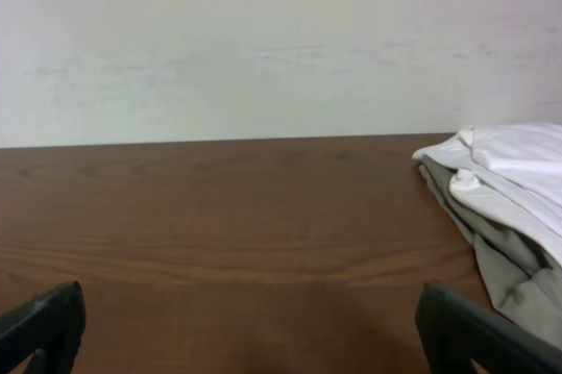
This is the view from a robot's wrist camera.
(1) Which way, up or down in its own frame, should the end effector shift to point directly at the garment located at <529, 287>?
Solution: down
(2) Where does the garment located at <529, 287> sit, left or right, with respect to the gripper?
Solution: right
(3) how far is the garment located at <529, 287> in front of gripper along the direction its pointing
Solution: approx. 13.4 cm
